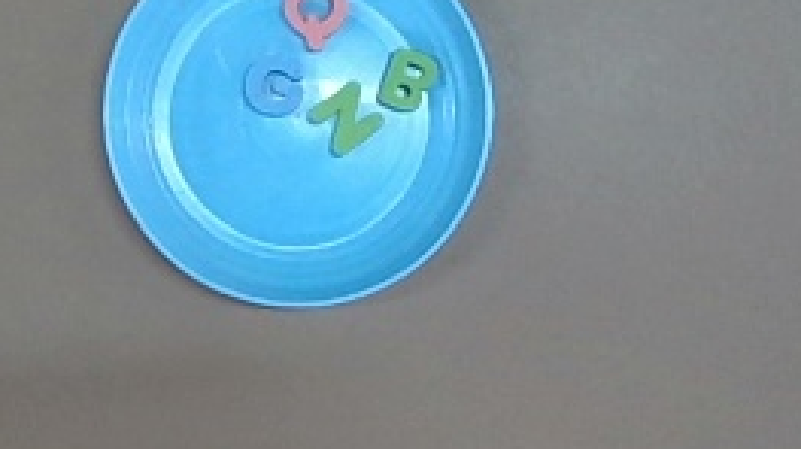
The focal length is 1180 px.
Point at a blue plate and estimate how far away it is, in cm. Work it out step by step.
Pixel: (298, 83)
Opposite edges: (104, 112), (490, 112)
Span in the image = 490 - 104 = 386 px
True span ≈ 19.7 cm
Distance from the camera = focal length × true span / span in the image = 1180 × 19.7 / 386 = 60.2 cm
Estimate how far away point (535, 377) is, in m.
0.63
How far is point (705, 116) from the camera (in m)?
0.62
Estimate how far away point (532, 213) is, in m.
0.62
